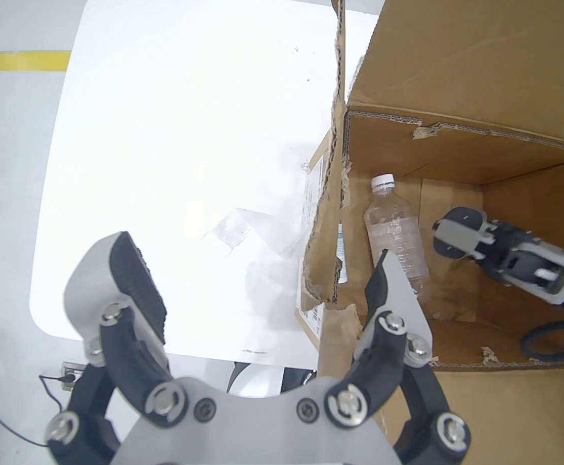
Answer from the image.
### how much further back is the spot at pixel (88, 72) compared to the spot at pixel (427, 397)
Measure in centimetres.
27.3cm

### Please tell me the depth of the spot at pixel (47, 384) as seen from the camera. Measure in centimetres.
82.9cm

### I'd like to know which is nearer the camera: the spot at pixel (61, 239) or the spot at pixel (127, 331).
the spot at pixel (127, 331)

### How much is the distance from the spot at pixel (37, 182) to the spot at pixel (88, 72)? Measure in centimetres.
84.3cm

